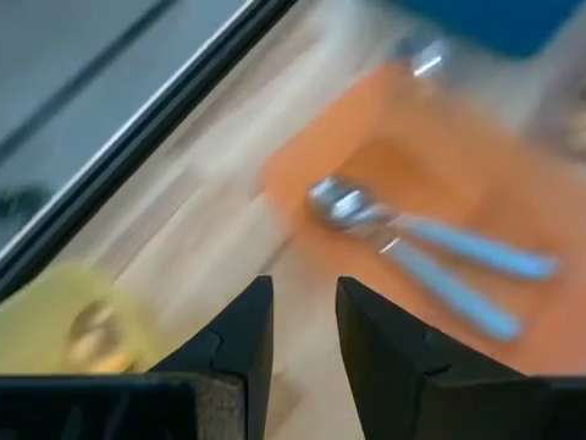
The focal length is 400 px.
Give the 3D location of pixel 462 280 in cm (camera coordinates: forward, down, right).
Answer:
(26.3, 3.9, 11.0)

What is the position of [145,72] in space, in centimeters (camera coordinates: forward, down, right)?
(143.3, -54.5, -54.6)

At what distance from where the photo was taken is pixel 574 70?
322 mm

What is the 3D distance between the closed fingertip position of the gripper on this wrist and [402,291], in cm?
17.2

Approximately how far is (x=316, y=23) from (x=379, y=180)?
0.540 ft

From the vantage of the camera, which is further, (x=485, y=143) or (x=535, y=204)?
(x=485, y=143)

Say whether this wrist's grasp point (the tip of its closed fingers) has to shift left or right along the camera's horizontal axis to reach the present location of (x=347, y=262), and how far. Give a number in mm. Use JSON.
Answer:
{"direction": "right", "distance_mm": 33}

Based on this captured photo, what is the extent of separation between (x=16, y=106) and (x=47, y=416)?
1.785m

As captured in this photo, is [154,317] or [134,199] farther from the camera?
[134,199]

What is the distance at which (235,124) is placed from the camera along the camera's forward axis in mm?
323

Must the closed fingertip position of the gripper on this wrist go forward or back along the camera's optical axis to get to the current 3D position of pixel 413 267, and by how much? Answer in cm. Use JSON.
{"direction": "forward", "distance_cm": 15.2}

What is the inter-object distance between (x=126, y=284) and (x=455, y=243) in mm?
230

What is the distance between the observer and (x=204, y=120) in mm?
326

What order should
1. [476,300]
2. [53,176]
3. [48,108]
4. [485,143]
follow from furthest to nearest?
[48,108] > [53,176] > [485,143] > [476,300]

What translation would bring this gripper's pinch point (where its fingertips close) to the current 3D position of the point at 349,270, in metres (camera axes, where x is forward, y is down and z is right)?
(0.163, 0.014, 0.035)

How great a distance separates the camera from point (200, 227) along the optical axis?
0.292 metres

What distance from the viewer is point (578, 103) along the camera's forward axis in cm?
28.5

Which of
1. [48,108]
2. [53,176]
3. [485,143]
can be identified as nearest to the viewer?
[485,143]

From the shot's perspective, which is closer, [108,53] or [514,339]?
[514,339]

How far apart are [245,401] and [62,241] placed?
0.291 metres

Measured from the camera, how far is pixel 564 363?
245mm

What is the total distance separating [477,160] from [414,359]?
26.9cm

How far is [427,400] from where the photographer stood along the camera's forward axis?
5.9 centimetres

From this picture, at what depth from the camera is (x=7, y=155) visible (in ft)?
4.427

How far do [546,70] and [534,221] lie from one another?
135 mm

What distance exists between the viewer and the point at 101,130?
1.358m

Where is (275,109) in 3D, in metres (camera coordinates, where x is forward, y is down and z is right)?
(0.326, -0.091, -0.015)
